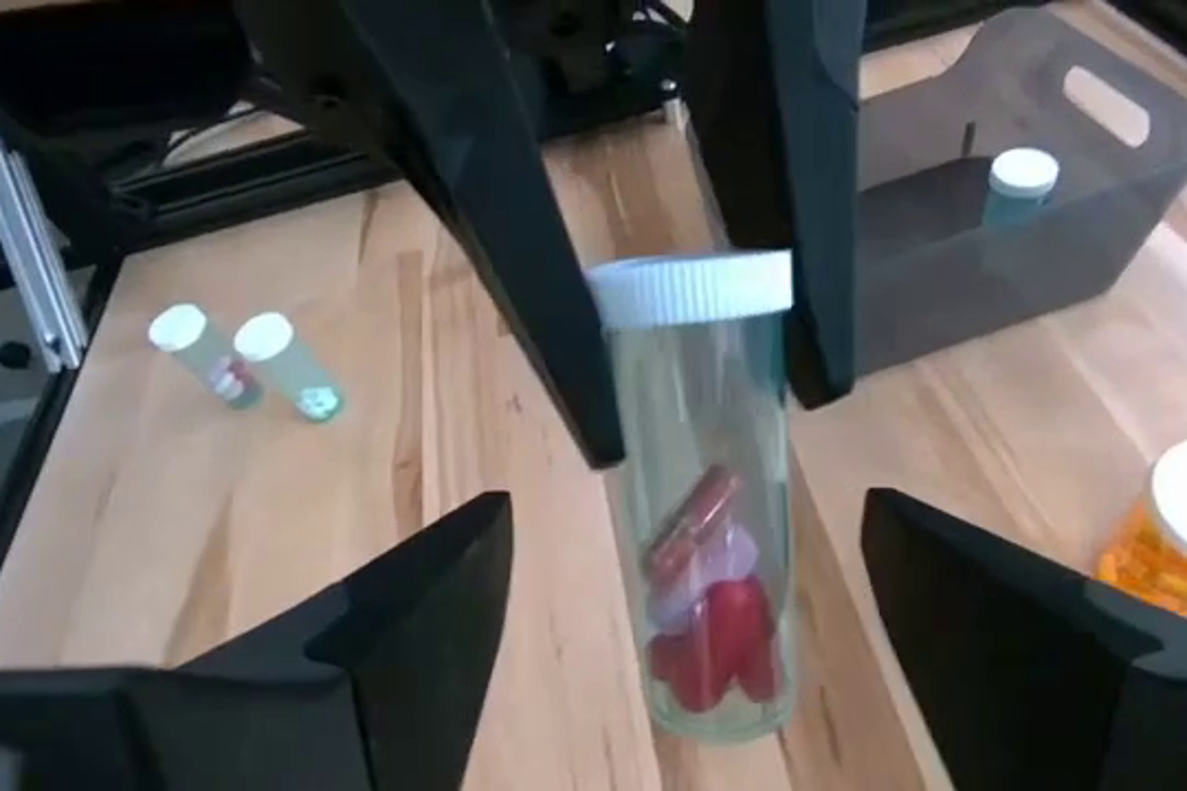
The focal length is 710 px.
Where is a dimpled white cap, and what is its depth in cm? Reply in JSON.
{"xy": [1023, 176], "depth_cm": 30.5}
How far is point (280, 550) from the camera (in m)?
0.34
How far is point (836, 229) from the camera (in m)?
0.09
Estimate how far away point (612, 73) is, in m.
0.48
